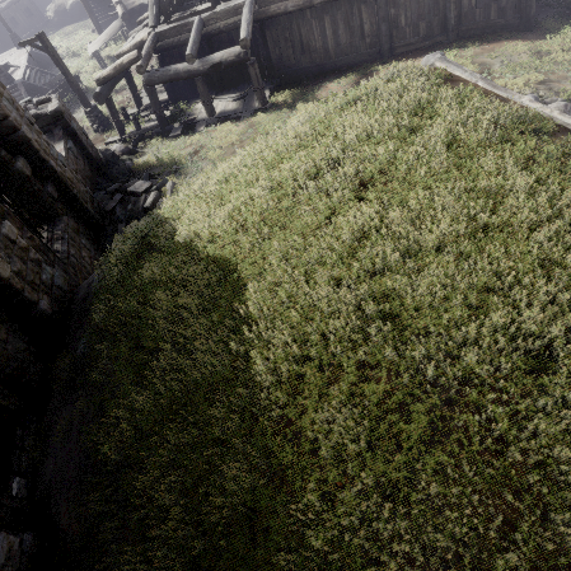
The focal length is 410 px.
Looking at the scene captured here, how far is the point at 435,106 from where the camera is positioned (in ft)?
18.1

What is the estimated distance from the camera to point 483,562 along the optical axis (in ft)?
8.68

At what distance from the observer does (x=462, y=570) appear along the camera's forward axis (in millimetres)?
2714

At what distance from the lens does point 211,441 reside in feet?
12.0

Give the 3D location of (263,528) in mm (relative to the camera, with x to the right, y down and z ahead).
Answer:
(-175, 1814, 3228)

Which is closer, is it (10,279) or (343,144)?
(343,144)

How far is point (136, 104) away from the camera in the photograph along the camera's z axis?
19103 mm

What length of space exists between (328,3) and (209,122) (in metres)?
6.42

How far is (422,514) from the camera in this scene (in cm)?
289

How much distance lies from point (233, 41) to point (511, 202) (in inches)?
626

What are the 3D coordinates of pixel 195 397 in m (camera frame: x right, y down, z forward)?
(-0.89, 1.07, 4.03)

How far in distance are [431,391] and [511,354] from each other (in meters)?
0.68

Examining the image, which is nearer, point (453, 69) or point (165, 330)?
point (165, 330)

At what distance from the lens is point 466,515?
9.30 feet

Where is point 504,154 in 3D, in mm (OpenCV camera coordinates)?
(2402, -1464, 4522)

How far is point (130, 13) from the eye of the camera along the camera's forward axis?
2429 centimetres

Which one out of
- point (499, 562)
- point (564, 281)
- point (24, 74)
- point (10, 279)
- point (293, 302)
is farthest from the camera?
point (24, 74)

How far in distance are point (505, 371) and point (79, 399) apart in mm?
4914

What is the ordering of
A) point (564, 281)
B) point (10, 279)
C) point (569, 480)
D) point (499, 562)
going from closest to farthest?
point (499, 562)
point (569, 480)
point (564, 281)
point (10, 279)

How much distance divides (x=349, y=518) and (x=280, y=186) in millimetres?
3875

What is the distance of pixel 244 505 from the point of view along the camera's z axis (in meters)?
3.37

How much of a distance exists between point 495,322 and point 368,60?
15941mm

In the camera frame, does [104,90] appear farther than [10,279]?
Yes
